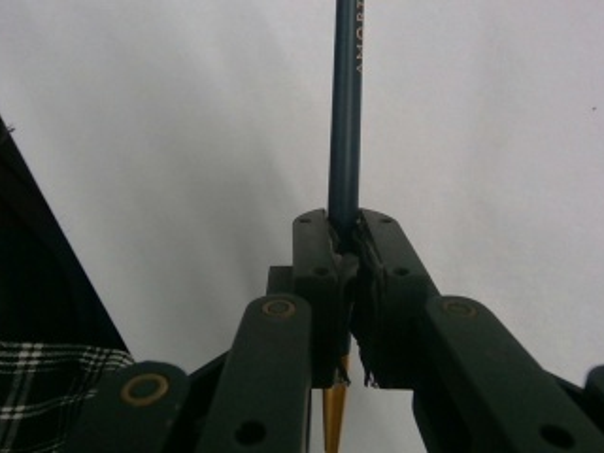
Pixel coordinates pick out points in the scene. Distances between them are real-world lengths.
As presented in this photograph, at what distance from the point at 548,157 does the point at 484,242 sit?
0.044m

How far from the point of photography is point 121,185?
0.189 m

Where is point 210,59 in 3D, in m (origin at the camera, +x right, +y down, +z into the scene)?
(-0.040, -0.073, 0.178)

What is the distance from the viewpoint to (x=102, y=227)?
7.55 inches

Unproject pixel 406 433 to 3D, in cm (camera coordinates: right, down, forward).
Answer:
(4.8, 9.6, 18.9)

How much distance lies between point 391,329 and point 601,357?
0.156 m

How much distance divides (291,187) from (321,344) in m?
0.112

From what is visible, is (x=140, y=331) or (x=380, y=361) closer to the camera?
(x=380, y=361)

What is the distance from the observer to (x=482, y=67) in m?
0.168

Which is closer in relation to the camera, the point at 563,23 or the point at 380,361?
the point at 380,361

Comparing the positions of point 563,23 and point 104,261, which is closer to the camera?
point 563,23

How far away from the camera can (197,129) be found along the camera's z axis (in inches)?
7.17

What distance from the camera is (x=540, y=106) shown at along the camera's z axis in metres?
0.167

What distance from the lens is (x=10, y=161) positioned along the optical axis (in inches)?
9.40

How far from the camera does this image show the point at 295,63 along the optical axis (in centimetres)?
17.5

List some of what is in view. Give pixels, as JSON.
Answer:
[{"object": "dark blue pencil", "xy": [348, 114]}]

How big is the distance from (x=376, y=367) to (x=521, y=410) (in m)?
0.032

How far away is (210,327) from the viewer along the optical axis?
19.2 cm
